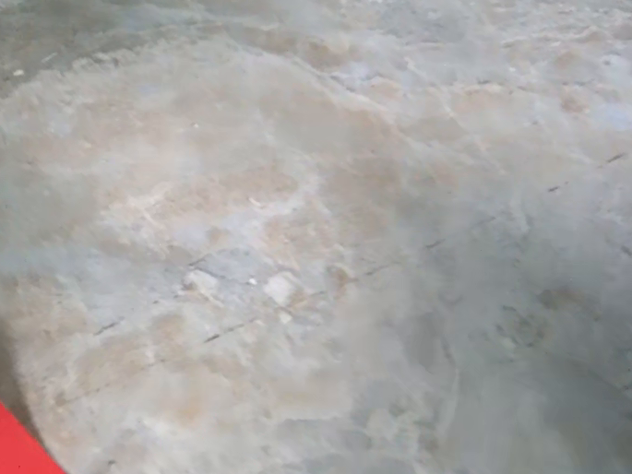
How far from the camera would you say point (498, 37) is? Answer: around 17.4 centimeters
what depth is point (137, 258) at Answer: around 12.5 centimeters
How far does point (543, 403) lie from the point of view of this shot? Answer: around 12.2 centimeters
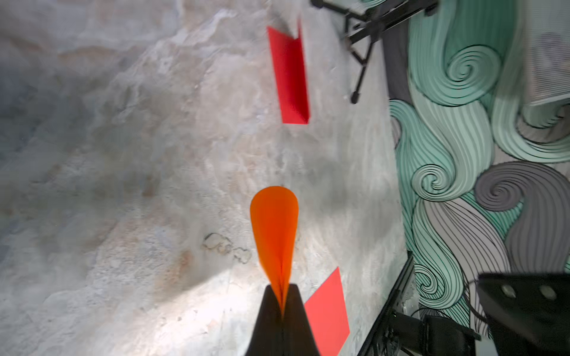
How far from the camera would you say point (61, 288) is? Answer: around 11.8 centimeters
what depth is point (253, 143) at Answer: around 23.0 centimeters
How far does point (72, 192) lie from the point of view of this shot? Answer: around 12.5 centimeters
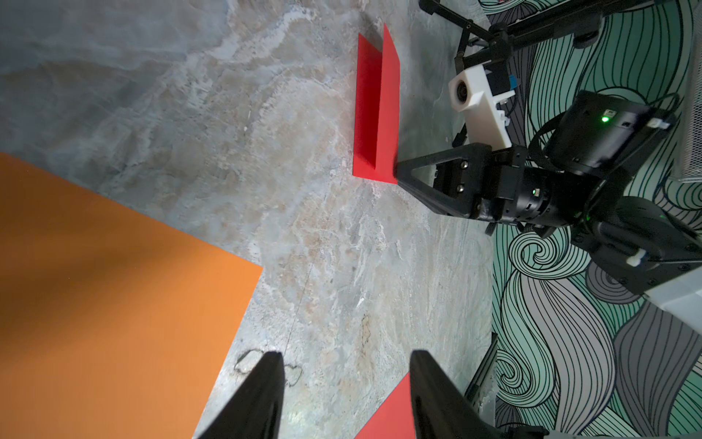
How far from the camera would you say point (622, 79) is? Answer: around 49.6 centimeters
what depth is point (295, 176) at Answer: around 17.7 centimeters
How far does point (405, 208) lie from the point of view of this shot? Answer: around 29.1 centimeters
